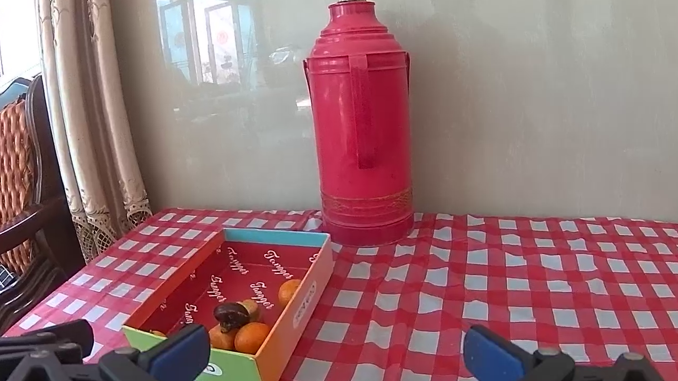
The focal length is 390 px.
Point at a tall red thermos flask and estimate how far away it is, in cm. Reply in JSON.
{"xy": [354, 67], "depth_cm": 44.6}
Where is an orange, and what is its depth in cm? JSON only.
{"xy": [252, 335], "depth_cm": 37.0}
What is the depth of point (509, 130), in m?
0.60
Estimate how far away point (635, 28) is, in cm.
44.8
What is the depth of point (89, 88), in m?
0.68
